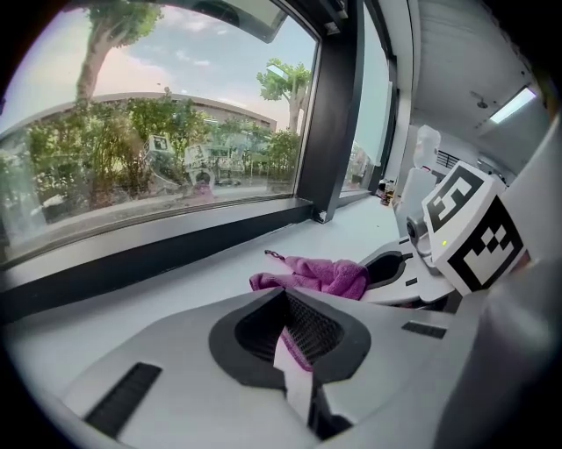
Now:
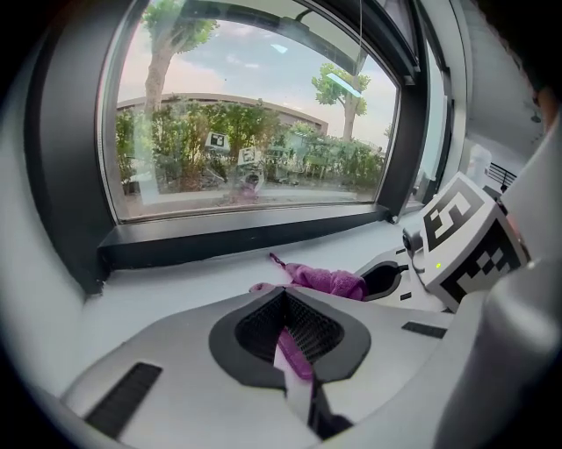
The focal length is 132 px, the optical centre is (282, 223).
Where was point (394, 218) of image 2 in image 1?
[322, 215]
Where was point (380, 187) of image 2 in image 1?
[298, 175]
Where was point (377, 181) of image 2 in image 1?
[291, 163]
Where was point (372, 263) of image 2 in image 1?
moved
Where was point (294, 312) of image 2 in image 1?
on the gripper
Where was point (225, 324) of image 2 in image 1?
on the gripper
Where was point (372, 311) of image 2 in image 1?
on the gripper
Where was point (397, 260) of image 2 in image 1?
moved
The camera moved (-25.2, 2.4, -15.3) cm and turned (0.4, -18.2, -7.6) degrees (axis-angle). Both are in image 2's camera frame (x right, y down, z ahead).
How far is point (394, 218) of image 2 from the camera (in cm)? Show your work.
Same point in image 1: (322, 215)
Lens distortion: too large to triangulate
Depth ≈ 47.1 cm
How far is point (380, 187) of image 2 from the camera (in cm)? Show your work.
Same point in image 1: (298, 175)
Lens distortion: too large to triangulate
Depth ≈ 50.7 cm
